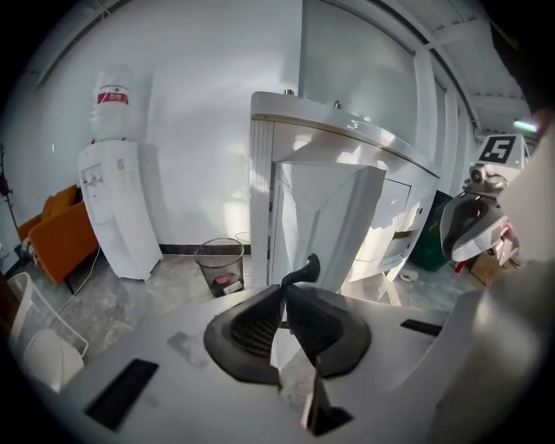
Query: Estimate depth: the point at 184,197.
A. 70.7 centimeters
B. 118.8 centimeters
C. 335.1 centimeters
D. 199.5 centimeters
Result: A. 70.7 centimeters
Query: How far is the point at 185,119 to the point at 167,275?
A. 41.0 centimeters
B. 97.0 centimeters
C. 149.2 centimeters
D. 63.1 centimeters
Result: B. 97.0 centimeters
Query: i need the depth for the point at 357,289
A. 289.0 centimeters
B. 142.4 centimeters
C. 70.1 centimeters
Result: C. 70.1 centimeters
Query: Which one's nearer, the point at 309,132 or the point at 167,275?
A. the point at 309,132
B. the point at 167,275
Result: A. the point at 309,132
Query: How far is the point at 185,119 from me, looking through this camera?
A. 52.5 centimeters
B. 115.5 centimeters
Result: A. 52.5 centimeters
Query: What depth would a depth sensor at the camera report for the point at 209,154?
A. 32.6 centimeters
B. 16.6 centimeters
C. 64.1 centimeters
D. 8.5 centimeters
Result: C. 64.1 centimeters
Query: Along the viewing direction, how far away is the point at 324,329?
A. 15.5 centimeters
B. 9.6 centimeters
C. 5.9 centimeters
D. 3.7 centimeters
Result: C. 5.9 centimeters
